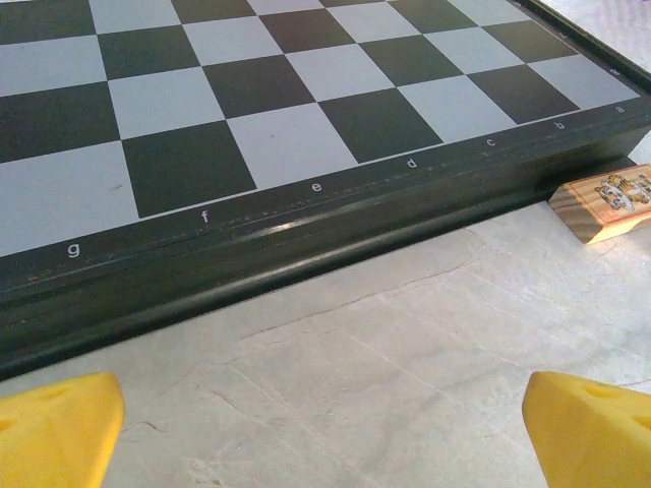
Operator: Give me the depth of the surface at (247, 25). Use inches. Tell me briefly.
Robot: Roughly 8 inches.
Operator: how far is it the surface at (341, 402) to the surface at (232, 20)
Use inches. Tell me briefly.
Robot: It comes to 8 inches.
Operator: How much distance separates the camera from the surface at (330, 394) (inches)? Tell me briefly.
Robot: 6 inches or so.
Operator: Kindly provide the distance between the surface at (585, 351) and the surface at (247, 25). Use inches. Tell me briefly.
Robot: About 9 inches, straight-line.
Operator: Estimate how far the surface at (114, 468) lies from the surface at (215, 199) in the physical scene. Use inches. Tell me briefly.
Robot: They're about 4 inches apart.
